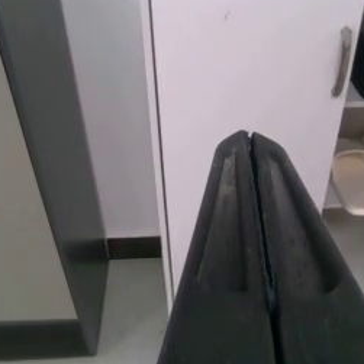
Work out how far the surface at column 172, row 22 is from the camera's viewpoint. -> 21.6 in
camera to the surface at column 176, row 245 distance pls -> 30.7 in
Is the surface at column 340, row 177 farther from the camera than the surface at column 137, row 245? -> no
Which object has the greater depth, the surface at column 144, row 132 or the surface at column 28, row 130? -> the surface at column 144, row 132
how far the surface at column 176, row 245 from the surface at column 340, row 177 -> 13.2 in
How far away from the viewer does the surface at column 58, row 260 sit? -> 31.9 in
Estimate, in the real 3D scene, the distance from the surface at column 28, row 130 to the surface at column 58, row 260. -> 10.3 in
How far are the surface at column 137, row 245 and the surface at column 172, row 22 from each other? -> 29.1 in
